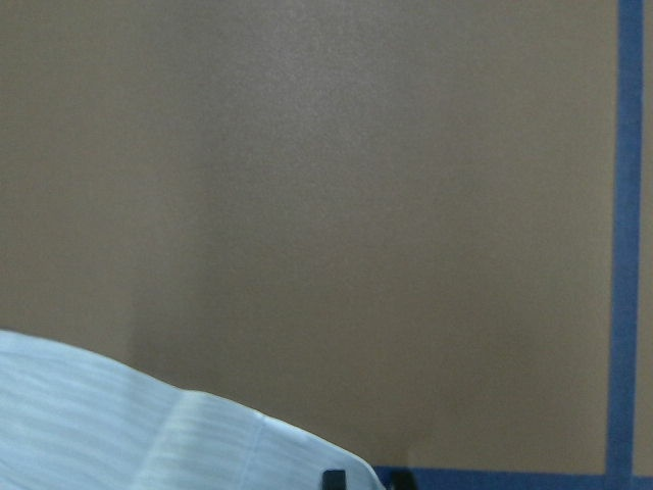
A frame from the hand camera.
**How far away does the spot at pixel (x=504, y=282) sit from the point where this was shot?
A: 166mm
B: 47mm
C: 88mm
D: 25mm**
A: 166mm

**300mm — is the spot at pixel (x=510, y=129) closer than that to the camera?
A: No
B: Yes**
B: Yes

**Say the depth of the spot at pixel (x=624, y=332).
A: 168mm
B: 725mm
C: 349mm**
A: 168mm

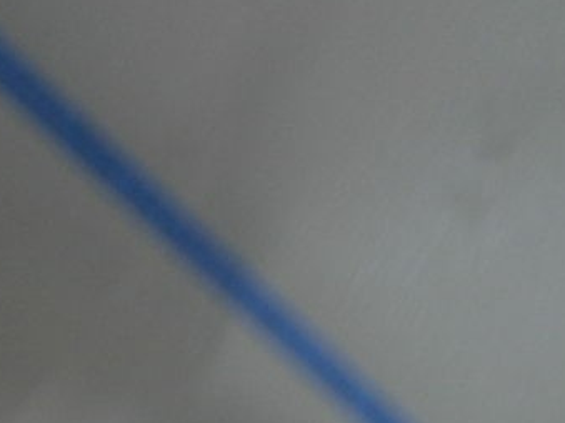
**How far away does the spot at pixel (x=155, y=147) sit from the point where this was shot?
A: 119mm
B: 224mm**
B: 224mm

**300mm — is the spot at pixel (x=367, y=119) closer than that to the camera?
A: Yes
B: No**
A: Yes

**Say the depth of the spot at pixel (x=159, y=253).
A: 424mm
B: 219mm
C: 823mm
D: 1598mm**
B: 219mm

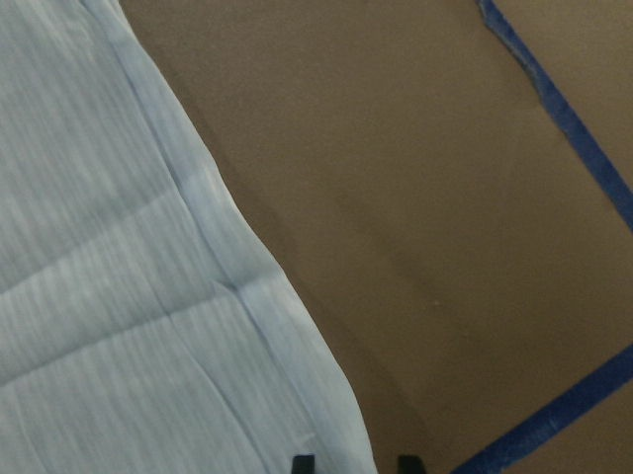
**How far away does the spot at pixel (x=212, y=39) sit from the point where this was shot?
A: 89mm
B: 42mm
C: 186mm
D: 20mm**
C: 186mm

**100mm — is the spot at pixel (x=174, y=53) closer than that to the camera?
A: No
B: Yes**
A: No

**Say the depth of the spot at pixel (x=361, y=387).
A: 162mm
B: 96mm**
A: 162mm

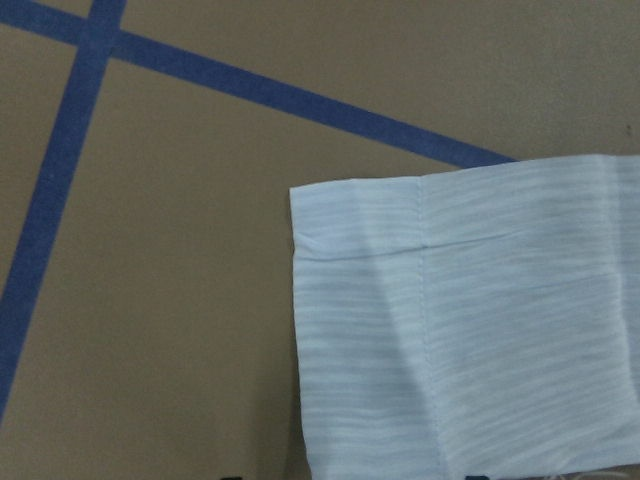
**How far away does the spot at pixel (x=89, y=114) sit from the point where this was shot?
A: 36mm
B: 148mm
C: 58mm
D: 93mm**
B: 148mm

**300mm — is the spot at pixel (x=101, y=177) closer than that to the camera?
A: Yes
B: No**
A: Yes

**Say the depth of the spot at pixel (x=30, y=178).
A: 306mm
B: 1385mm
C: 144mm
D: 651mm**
C: 144mm

